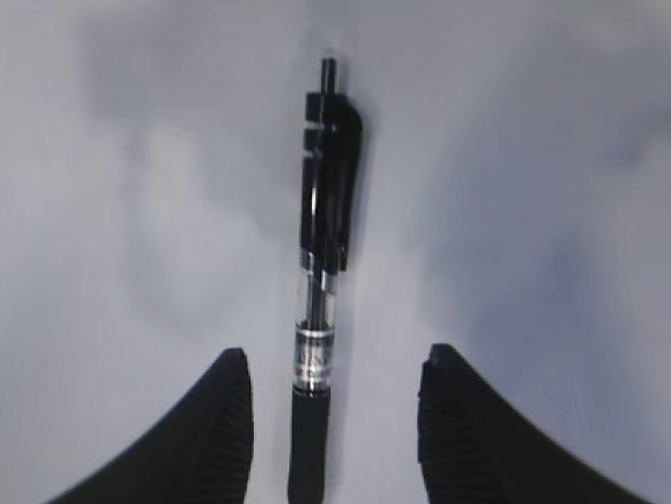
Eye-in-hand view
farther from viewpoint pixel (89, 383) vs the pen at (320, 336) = Pixel (89, 383)
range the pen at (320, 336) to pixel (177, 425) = 3.3 inches
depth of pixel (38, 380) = 8.1 inches
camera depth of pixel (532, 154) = 6.3 inches
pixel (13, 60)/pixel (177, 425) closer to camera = Pixel (177, 425)
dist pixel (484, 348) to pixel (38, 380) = 6.0 inches
